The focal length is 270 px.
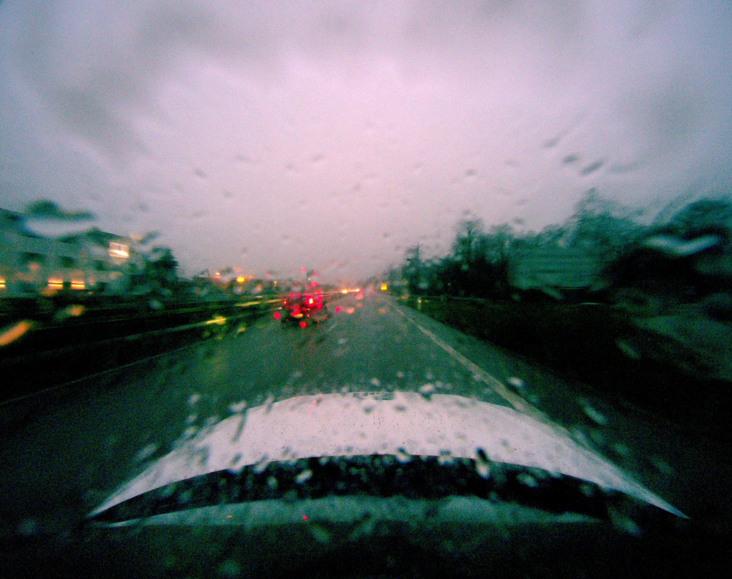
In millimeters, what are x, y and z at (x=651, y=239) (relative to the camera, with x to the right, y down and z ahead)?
(8787, -1483, 8589)

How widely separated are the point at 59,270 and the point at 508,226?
4669 centimetres

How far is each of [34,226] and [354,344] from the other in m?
43.0

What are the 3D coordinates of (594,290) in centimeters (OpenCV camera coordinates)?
(768, 7, 939)

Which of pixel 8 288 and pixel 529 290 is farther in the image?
pixel 8 288

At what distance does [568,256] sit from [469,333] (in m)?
4.36

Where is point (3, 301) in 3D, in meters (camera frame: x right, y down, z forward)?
(-35.64, 1.33, 26.56)

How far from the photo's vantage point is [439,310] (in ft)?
66.3

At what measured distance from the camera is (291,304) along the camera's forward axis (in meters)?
10.8

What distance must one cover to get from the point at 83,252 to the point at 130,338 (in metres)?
39.8

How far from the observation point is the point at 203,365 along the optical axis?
222 inches

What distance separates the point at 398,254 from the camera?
33.1m

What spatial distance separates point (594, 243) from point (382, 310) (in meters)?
25.1

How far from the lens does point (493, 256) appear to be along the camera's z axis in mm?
10167

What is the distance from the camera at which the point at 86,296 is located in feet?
86.8

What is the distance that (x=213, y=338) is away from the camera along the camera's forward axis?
29.9ft

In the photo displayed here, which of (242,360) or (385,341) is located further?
(385,341)

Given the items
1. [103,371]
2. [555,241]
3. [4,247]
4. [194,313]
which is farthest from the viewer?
[4,247]

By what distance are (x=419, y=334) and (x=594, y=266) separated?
2405 cm

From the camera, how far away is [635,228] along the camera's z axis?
888 cm

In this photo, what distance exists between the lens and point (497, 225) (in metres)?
10.0

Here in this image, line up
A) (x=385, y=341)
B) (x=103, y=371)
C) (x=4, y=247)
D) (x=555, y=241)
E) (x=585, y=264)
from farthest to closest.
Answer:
(x=4, y=247)
(x=555, y=241)
(x=585, y=264)
(x=385, y=341)
(x=103, y=371)

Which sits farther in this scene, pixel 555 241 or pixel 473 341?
pixel 555 241
